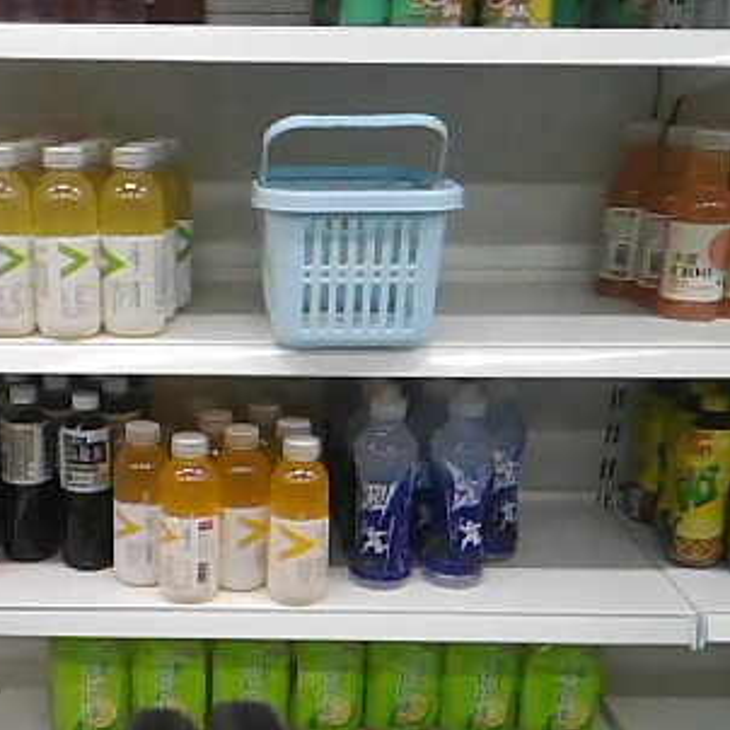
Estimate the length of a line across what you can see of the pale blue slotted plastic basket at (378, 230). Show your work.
Actual size: about 16.8 cm
Edge pixels: (264, 230), (443, 230)
Size in pixels = 443 - 264 = 179 px
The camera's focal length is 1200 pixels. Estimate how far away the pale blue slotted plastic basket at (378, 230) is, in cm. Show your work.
Distance = focal length * actual size / size in pixels = 1200 * 16.8 / 179 = 112.6 cm
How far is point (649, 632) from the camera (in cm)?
131.2
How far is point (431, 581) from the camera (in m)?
1.374
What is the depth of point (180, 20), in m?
1.318
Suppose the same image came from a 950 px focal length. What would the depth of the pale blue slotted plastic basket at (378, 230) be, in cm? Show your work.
Distance = focal length * actual size / size in pixels = 950 * 16.8 / 179 = 89.2 cm
